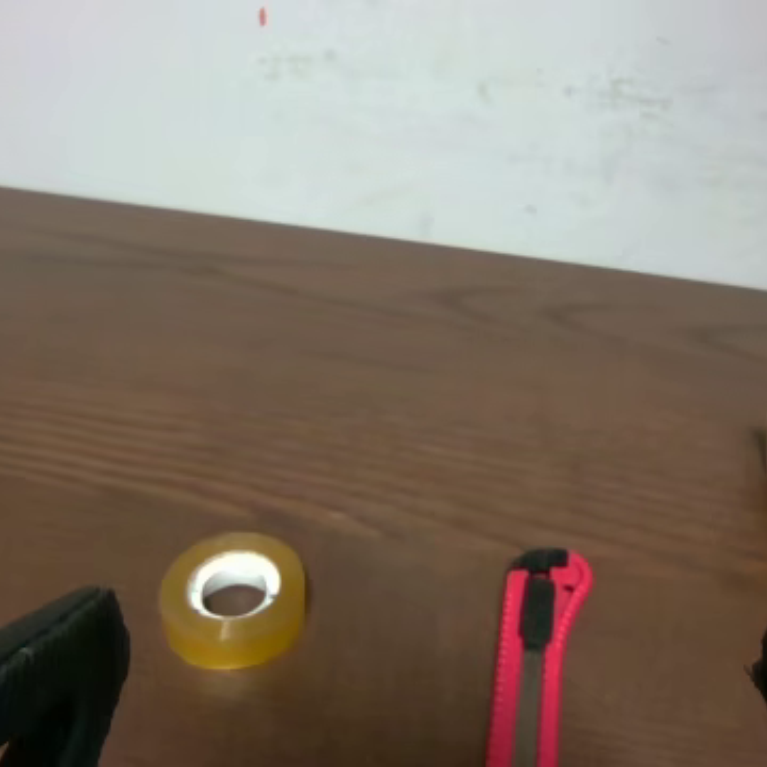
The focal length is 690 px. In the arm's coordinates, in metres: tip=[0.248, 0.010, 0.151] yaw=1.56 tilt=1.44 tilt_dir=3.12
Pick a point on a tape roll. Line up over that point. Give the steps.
Tape roll: at (237, 557)
Going straight down, the gripper lands: below the picture
Error right in the picture ≈ -0.070 m
Error up in the picture ≈ 0.139 m
Picture right, in the arm's axes = (cos(yaw), sin(yaw)) = (cos(1.56), sin(1.56)) = (0.011, 1.000)
Picture up, in the arm's axes = (-sin(yaw), cos(yaw)) = (-1.000, 0.011)
Move = error right · picture right + error up · picture up = -0.070 · (0.011, 1.000) + 0.139 · (-1.000, 0.011) = (-0.140, -0.068) m
Goal = tip + move = (0.248, 0.010) + (-0.140, -0.068) = (0.108, -0.058) m
Distance to move = √((-0.140)² + (-0.068)²) = 0.156 m
Lined up before the move (within 0.02 m)? 0.156 ≥ 0.02, so no
